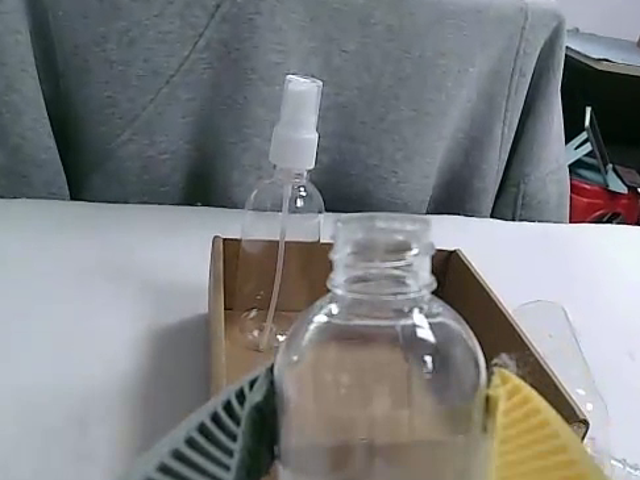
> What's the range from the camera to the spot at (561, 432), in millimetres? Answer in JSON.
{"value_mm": 99}
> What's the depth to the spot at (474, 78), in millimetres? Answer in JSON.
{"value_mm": 509}
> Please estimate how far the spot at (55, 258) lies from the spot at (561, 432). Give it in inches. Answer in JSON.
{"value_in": 14.3}
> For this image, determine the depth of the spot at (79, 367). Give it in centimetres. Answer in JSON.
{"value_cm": 30.3}
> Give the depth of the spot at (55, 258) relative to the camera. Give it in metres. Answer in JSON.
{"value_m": 0.394}
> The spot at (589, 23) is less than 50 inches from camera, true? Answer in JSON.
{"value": false}
